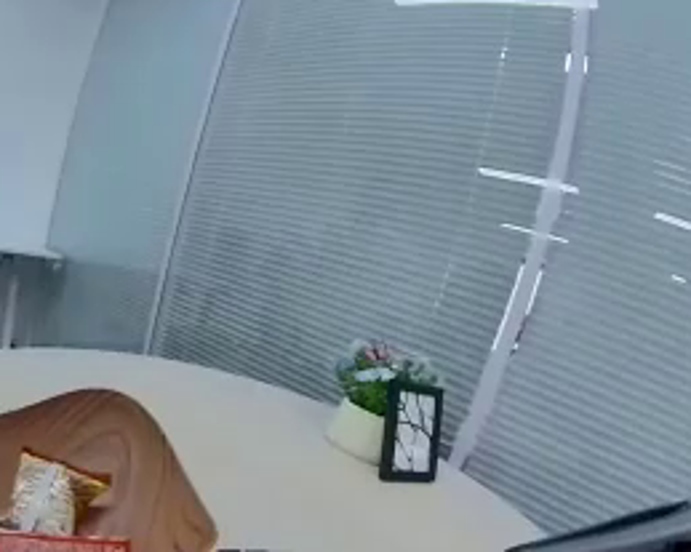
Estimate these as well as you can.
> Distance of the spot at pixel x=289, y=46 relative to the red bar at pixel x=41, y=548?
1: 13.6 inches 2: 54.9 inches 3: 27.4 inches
2
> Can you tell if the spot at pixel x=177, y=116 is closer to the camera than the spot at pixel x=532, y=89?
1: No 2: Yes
1
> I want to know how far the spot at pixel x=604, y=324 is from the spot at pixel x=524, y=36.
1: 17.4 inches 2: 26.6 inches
2
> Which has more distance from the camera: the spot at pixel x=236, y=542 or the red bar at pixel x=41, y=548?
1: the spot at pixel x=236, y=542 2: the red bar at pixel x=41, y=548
1
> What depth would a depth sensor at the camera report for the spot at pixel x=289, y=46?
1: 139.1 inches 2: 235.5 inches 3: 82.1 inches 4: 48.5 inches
4
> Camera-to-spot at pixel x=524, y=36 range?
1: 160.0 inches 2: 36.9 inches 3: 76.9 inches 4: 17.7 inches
2
